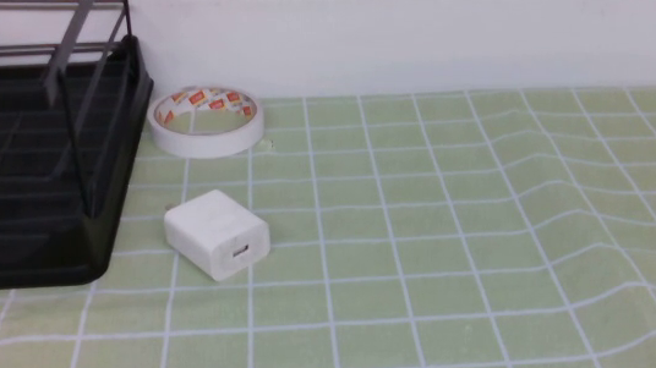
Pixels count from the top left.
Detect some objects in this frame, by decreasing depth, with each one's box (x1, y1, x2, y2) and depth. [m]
- white tape roll: [148, 87, 264, 159]; 0.622 m
- white power adapter: [164, 191, 270, 281]; 0.467 m

